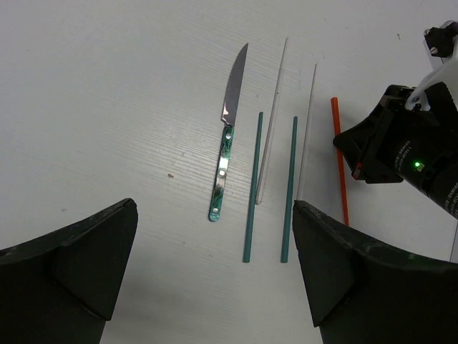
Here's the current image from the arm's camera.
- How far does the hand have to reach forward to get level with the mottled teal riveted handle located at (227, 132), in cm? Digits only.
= 17.8
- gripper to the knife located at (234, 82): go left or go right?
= right
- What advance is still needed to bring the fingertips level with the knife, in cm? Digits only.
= 23.8
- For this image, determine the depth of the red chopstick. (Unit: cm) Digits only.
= 38.6
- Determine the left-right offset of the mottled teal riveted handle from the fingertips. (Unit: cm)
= right: 0.9
